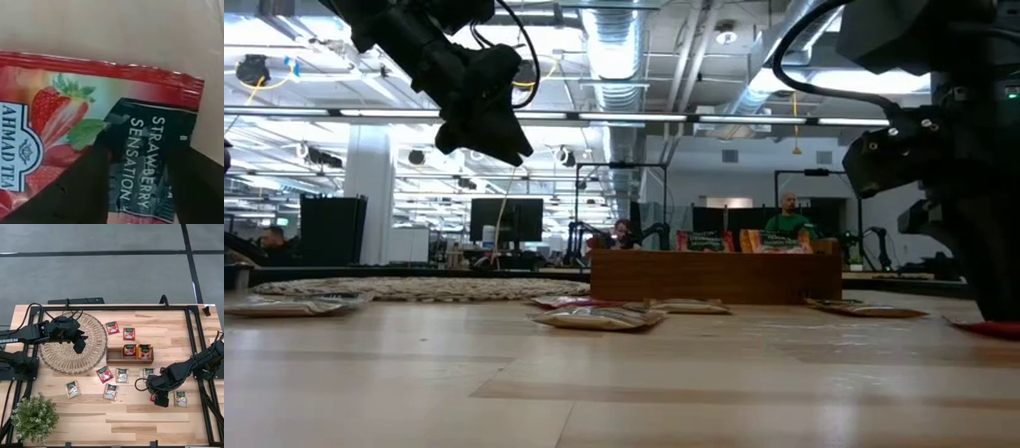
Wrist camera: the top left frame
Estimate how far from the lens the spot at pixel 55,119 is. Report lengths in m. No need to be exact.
I'd estimate 0.10 m.
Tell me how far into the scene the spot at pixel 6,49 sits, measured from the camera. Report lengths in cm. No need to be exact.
Approximately 10 cm.
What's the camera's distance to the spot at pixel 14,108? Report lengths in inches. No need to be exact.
It's 4 in away.
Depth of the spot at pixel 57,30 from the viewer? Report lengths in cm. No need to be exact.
The depth is 9 cm.
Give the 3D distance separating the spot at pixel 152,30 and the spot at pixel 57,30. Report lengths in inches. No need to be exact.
My estimate is 1 in.
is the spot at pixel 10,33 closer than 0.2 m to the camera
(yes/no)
Yes.
